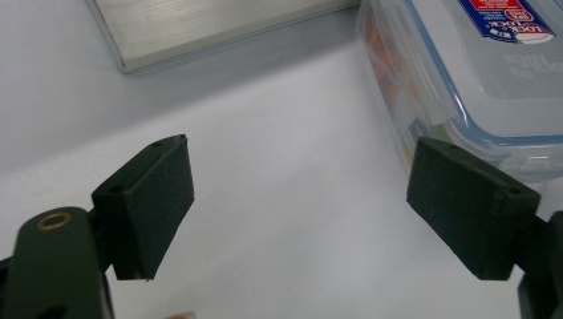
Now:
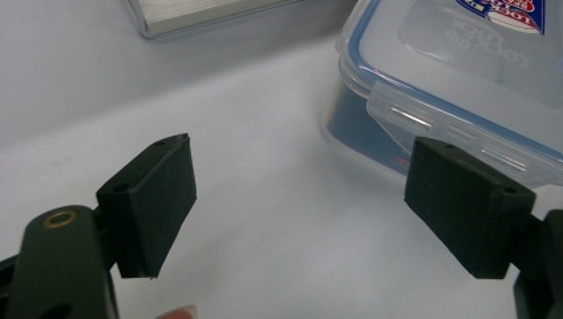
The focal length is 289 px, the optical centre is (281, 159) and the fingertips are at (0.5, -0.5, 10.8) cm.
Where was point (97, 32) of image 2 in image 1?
[79, 70]
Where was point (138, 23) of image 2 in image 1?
[116, 60]
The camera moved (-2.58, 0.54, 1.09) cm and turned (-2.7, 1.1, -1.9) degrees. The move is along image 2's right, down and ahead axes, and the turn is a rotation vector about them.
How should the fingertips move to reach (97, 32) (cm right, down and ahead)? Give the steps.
Match in image 1: (79, 70)
Lens distortion: small
Corrected for the turn = (79, 70) rotated by (2.7, -1.1, 1.9) degrees = (71, 47)
Shift in x = 71 - 97 = -26 px
Pixels from centre = 71 - 281 = -210 px
Depth = (focal length * move right - pixels from centre * move ahead) / shift = (289 * (-2.58) - (-210) * 1.09) / (-26) = (-745.62 - (-228.9)) / (-26) = -516.72 / (-26) = 19.9 cm
Right of the camera ≈ -12.8 cm
Down from the camera ≈ -8.9 cm
Offset = (right, down, depth) - fingertips = (-12.8, -8.9, 19.9) - (0.5, -0.5, 10.8) = (-13.3, -8.4, 9.1) cm
Between the fingers? no
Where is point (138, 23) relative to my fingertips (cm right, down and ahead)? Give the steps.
Match in image 1: (116, 60)
Lens distortion: small
Corrected for the turn = (116, 60) rotated by (2.7, -1.1, 1.9) degrees = (109, 38)
Shift in x = 109 - 138 = -29 px
Pixels from centre = 109 - 281 = -172 px
Depth = (focal length * move right - pixels from centre * move ahead) / shift = (289 * (-2.58) - (-172) * 1.09) / (-29) = (-745.62 - (-187.48)) / (-29) = -558.14 / (-29) = 19.2 cm
Right of the camera = (x - centre x) * depth / focal length = (138 - 281) * 19.2 / 289 = -9.5 cm
Down from the camera = (y - centre y) * depth / focal length = (23 - 159) * 19.2 / 289 = -9.0 cm
Offset = (right, down, depth) - fingertips = (-9.5, -9.0, 19.2) - (0.5, -0.5, 10.8) = (-10.0, -8.5, 8.4) cm
Between the fingers? no
